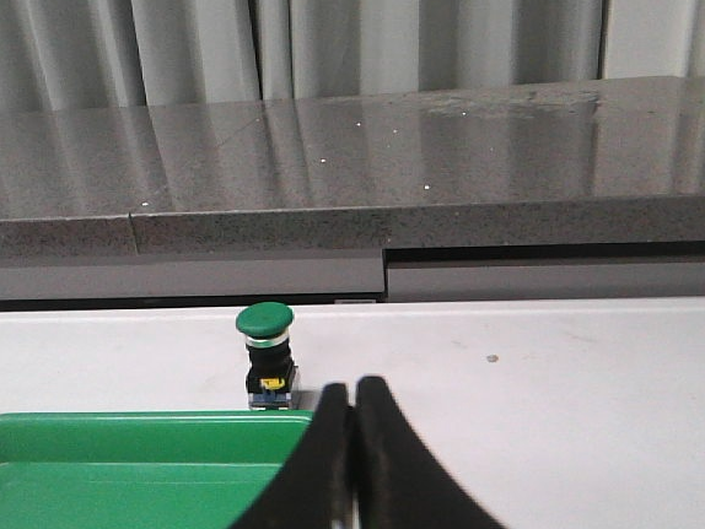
What distance is the spot at (285, 502) from the camera at? Tell me briefly.
Answer: Looks like 7.4 centimeters.
What distance is the spot at (414, 27) from the camera at? Tell me briefly.
Answer: Looks like 101.6 centimeters.
What distance is the spot at (506, 332) from the camera at? Tell me briefly.
Answer: Looks like 50.6 centimeters.
What distance is the spot at (43, 44) from the camera at? Tell me briefly.
Answer: Looks like 99.6 centimeters.
What distance is the spot at (392, 223) from the camera at? Tell me briefly.
Answer: Looks like 52.1 centimeters.
What distance is the spot at (471, 237) from the camera at? Tell me briefly.
Answer: Looks like 52.1 centimeters.
